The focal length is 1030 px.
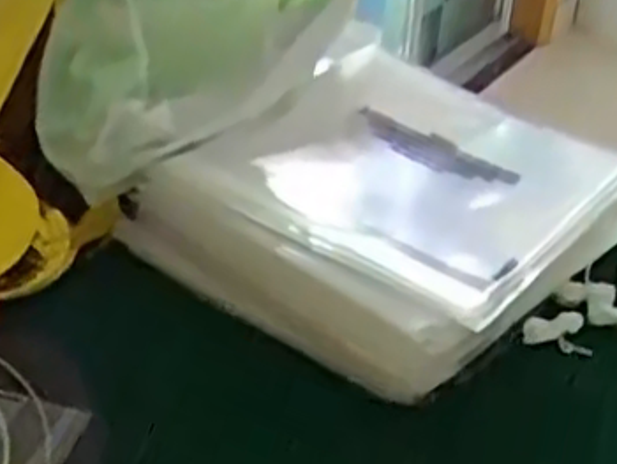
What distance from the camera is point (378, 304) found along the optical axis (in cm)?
51.1

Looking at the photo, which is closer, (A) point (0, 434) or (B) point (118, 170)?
(A) point (0, 434)

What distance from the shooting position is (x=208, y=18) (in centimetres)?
65.8

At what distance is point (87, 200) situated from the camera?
0.613 m

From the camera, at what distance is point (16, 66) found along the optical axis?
594mm

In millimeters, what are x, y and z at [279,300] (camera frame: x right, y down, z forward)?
(-15, 36, 545)

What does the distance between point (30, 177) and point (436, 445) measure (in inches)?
11.15

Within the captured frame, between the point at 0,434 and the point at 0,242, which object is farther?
the point at 0,242

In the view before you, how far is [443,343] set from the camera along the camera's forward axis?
493 mm

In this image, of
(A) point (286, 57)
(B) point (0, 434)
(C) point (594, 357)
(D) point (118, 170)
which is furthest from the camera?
(A) point (286, 57)

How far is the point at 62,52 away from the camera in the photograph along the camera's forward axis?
1.933ft

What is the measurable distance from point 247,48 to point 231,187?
125 mm

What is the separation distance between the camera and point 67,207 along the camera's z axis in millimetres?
616

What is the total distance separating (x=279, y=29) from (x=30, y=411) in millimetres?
316

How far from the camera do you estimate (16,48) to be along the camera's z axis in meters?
0.595

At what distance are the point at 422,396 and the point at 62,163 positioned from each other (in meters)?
0.247

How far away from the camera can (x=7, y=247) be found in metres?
0.579

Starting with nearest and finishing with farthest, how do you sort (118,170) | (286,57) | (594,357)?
(594,357), (118,170), (286,57)

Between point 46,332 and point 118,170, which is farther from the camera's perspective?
point 118,170

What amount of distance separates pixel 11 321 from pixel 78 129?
0.116 metres

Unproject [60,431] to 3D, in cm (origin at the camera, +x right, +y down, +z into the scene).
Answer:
(-11.4, 9.2, 48.6)

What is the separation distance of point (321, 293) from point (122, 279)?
10.8cm

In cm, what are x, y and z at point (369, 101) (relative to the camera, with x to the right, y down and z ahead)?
(4.0, -8.6, 67.9)
